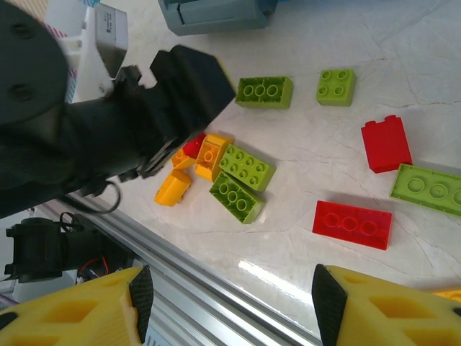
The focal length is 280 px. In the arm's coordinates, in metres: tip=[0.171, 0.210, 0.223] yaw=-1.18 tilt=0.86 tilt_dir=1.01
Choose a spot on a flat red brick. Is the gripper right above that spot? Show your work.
Flat red brick: at (353, 225)
Where the gripper would land: (356, 249)
Offset right in the picture ≈ 0.003 m
Offset up in the picture ≈ 0.021 m
Picture right, in the arm's axes = (cos(yaw), sin(yaw)) = (cos(-1.18), sin(-1.18)) = (0.381, -0.925)
Picture up, in the arm's axes = (-sin(yaw), cos(yaw)) = (0.925, 0.381)
Move = offset right × picture right + offset up × picture up = 0.003 × (0.381, -0.925) + 0.021 × (0.925, 0.381) = (0.021, 0.005) m
Target = tip + move = (0.171, 0.210) + (0.021, 0.005) = (0.192, 0.215) m
Distance to move = √(0.021² + 0.005²) = 0.022 m
Lined up (within 0.02 m)? 0.022 ≥ 0.02, so no
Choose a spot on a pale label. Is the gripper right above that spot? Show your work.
Pale label: at (104, 29)
Where the gripper would land: (356, 249)
Offset right in the picture ≈ -0.121 m
Offset up in the picture ≈ 0.162 m
Picture right, in the arm's axes = (cos(yaw), sin(yaw)) = (cos(-1.18), sin(-1.18)) = (0.381, -0.925)
Picture up, in the arm's axes = (-sin(yaw), cos(yaw)) = (0.925, 0.381)
Move = offset right × picture right + offset up × picture up = -0.121 × (0.381, -0.925) + 0.162 × (0.925, 0.381) = (0.104, 0.174) m
Target = tip + move = (0.171, 0.210) + (0.104, 0.174) = (0.275, 0.384) m
Distance to move = √(0.104² + 0.174²) = 0.203 m
Lined up (within 0.02 m)? 0.203 ≥ 0.02, so no
